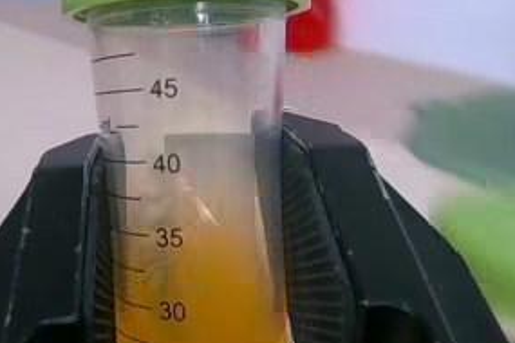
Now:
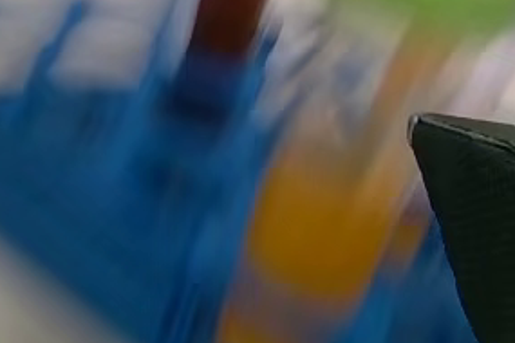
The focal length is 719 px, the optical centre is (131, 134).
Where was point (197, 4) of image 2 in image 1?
out of view
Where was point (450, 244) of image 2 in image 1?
on the gripper
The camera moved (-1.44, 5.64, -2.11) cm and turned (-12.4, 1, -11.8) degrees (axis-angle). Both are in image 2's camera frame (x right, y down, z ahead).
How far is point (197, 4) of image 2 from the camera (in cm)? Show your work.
Match in image 1: out of view, so can't triangulate
Depth ~ 21.5 cm
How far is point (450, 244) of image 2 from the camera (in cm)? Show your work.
Match in image 1: it moves with the camera, so can't triangulate
Depth ~ 9.6 cm
